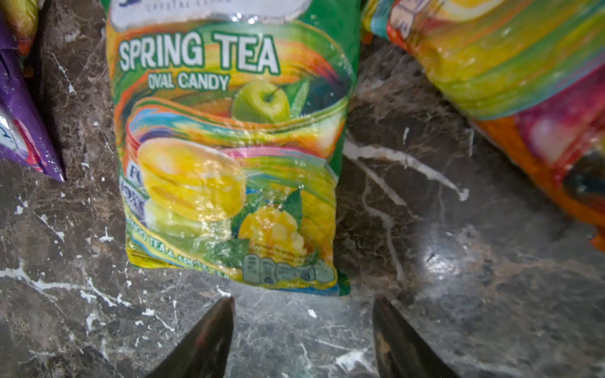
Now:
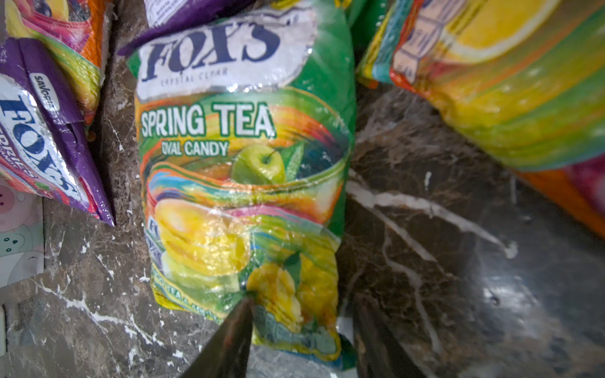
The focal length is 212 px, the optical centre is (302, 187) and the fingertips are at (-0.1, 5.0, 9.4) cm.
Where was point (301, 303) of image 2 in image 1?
[304, 237]
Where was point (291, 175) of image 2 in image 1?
[296, 112]
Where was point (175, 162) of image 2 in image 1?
[165, 96]
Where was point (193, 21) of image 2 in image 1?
out of view
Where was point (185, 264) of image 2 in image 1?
[173, 211]
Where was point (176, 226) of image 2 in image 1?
[164, 168]
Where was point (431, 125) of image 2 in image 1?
[413, 85]
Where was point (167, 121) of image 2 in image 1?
[156, 50]
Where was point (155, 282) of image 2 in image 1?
[133, 236]
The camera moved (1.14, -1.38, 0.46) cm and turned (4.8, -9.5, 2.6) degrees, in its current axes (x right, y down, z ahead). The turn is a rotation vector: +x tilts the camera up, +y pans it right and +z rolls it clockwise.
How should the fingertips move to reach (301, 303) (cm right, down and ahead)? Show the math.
Same point in image 1: (304, 237)
Lens distortion: small, but non-square pixels can throw off triangulation
Depth ≈ 8.1 cm
Right of the camera ≈ 0.0 cm
Down from the camera ≈ 4.2 cm
Offset = (right, down, depth) - fingertips = (0.0, 4.2, 8.1) - (-0.1, 5.0, 9.4) = (0.1, -0.8, -1.3) cm
Is that point where the fingertips would close? maybe
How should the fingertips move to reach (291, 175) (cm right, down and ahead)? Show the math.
Same point in image 1: (296, 112)
Lens distortion: small, but non-square pixels can throw off triangulation
Depth ≈ 7.5 cm
Right of the camera = (x - centre x) · depth / focal length = (291 - 302) · 7.5 / 212 = -0.4 cm
Down from the camera = (y - centre y) · depth / focal length = (175 - 187) · 7.5 / 212 = -0.4 cm
Offset = (right, down, depth) - fingertips = (-0.4, -0.4, 7.5) - (-0.1, 5.0, 9.4) = (-0.3, -5.4, -1.9) cm
Is that point where the fingertips would close? no
